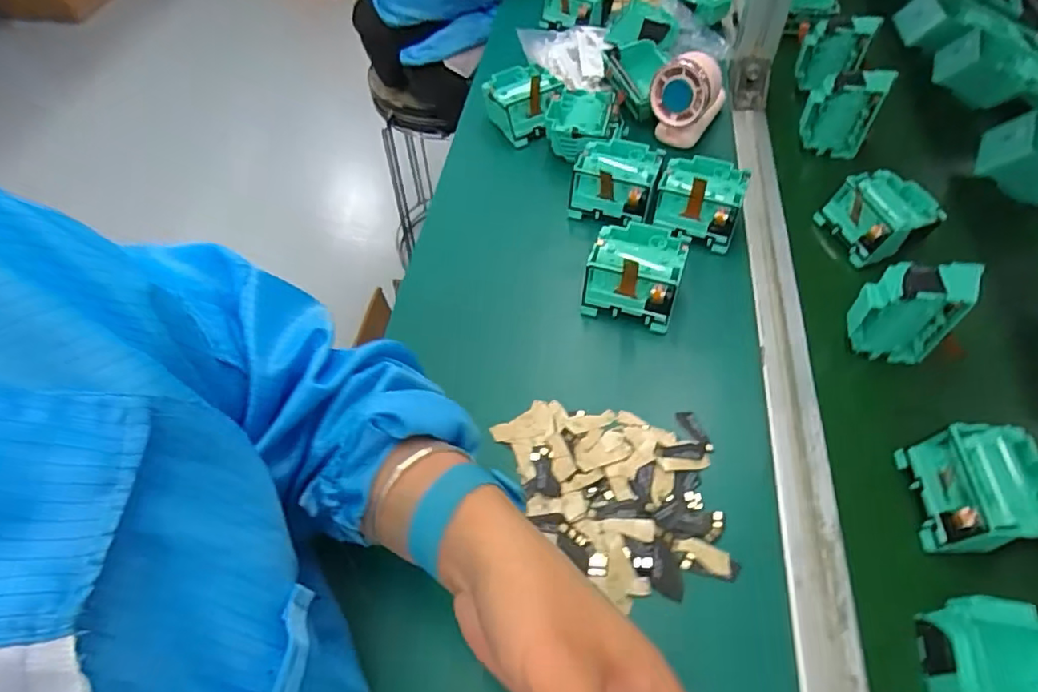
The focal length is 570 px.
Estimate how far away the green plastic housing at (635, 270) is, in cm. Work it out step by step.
Opposite edges: (647, 224), (623, 317)
Actual size: about 7.9 cm
Size in pixels = sqrt((647 - 623)^2 + (317 - 224)^2) = 96 px
Depth = focal length * actual size / size in pixels = 570 * 7.9 / 96 = 46.9 cm
